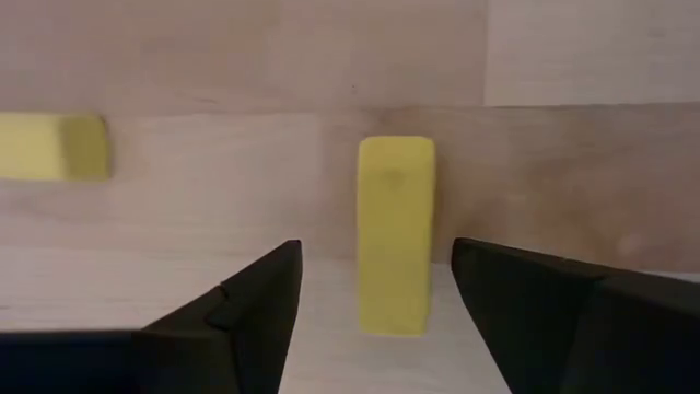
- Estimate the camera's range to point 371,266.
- 101 millimetres
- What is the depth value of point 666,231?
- 98 millimetres
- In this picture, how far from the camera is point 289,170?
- 111 millimetres
